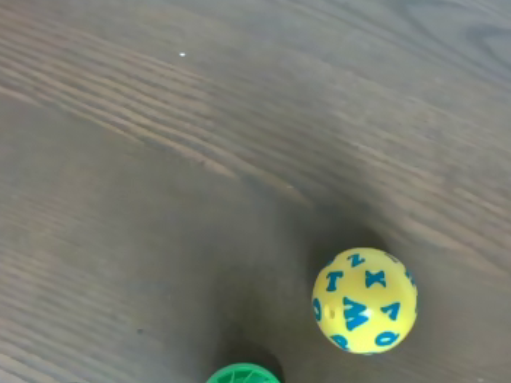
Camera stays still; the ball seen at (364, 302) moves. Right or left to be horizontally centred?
left
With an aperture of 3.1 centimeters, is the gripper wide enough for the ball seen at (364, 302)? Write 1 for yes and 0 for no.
0
